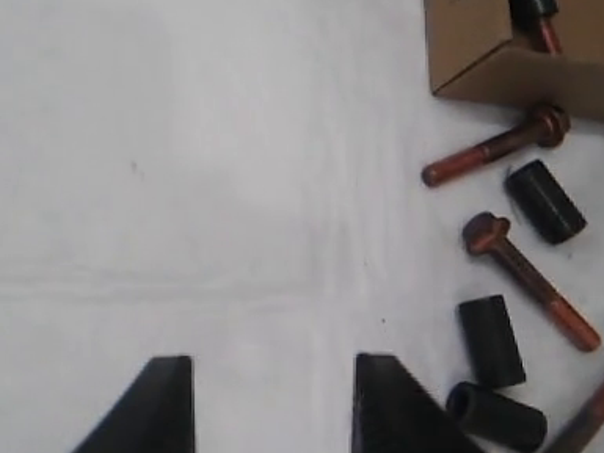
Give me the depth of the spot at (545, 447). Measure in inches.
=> Roughly 12.6in.
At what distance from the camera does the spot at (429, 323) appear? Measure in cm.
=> Roughly 31.5cm.
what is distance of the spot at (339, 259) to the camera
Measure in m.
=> Roughly 0.306m.
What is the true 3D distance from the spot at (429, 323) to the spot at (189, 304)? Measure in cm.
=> Roughly 9.9cm.
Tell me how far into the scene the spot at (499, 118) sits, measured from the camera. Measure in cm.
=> Roughly 35.4cm.
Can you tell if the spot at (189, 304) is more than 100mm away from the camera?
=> Yes.
